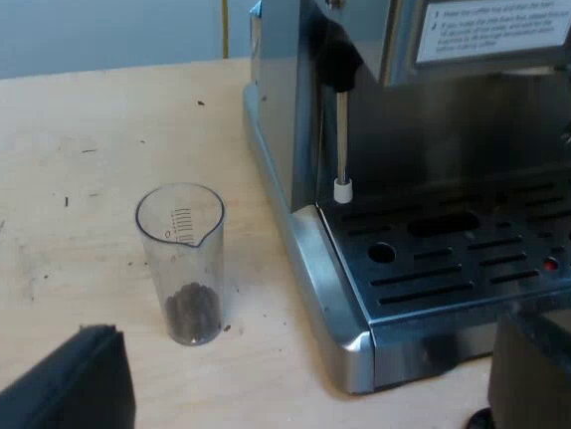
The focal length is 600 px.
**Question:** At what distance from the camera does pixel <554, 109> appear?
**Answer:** Around 17.6 in.

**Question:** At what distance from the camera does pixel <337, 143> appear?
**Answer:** Around 15.3 in.

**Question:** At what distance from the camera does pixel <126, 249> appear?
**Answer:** Around 18.9 in.

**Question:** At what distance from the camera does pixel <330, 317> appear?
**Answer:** Around 14.9 in.

